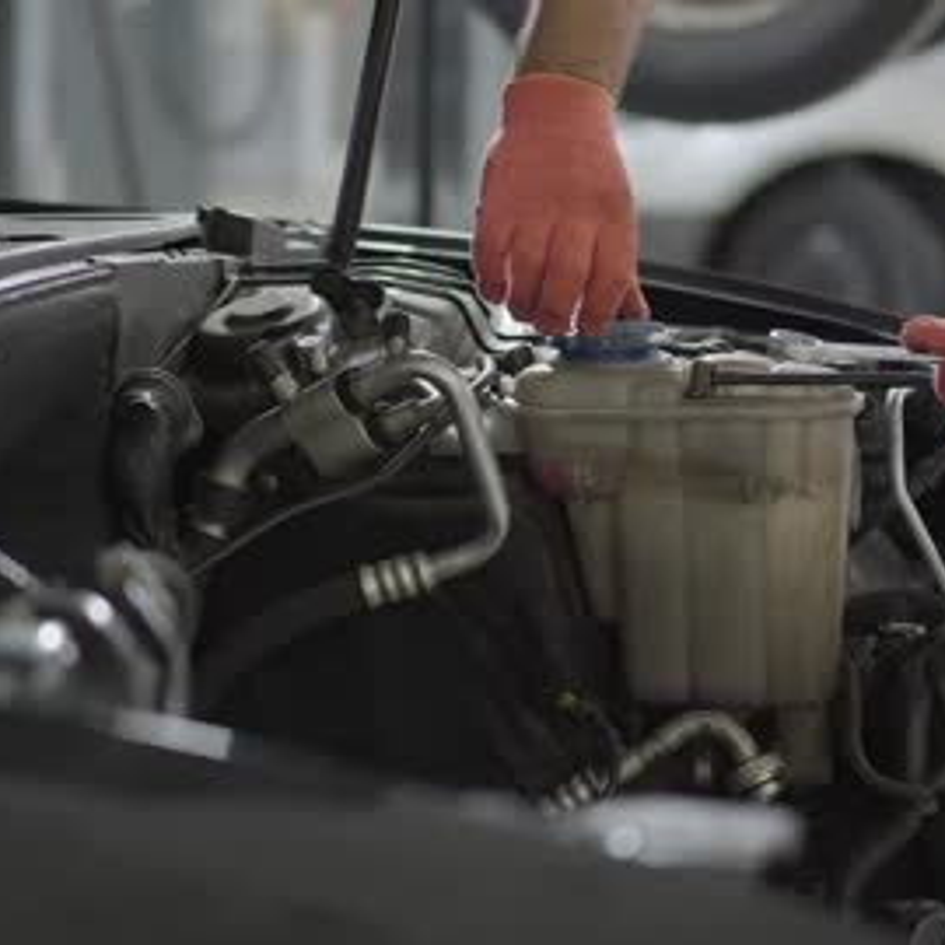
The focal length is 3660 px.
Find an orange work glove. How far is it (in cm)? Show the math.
Position in the image: (558, 211)
Edges: (547, 75), (568, 334)
Size in pixels = √((568 − 547)² + (334 − 75)²) = 260 px
Actual size ≈ 17.5 cm
Depth = focal length × actual size ÷ size in pixels = 3660 × 17.5 ÷ 260 = 246.3 cm
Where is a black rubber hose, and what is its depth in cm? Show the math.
Position in the image: (274, 635)
Edges: (197, 687), (358, 579)
Size in pixels = √((358 − 197)² + (687 − 579)²) = 194 px
Actual size ≈ 11.4 cm
Depth = focal length × actual size ÷ size in pixels = 3660 × 11.4 ÷ 194 = 215.1 cm
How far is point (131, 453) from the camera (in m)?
2.15
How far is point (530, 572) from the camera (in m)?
2.23
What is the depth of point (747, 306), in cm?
269.9
